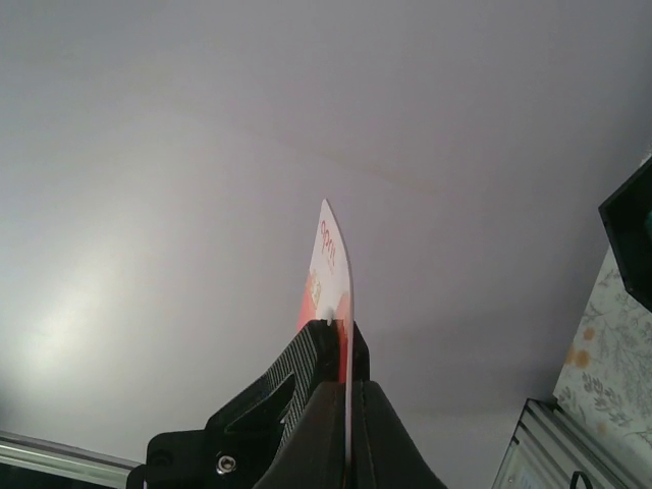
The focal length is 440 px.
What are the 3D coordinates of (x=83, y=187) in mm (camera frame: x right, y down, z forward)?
(-356, -83, 656)

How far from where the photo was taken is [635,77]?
2.129 ft

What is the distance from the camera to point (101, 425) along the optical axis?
716mm

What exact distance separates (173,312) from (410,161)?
1.418 feet

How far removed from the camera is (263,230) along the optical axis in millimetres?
672

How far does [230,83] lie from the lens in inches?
25.09

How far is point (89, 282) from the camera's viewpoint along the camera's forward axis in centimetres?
67.8

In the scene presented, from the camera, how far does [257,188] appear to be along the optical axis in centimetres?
66.2

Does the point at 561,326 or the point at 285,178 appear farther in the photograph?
the point at 561,326

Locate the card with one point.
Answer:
[333, 265]

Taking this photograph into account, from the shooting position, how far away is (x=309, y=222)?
67.2 centimetres

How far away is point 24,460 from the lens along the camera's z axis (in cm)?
70.3

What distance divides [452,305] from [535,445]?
0.257 meters

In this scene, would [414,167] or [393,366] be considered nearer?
[414,167]

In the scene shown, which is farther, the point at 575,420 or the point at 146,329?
the point at 146,329

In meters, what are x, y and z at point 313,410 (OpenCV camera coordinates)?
(-0.002, 0.029, 0.076)

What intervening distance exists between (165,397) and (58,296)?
226 mm

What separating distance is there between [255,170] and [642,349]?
0.575 metres
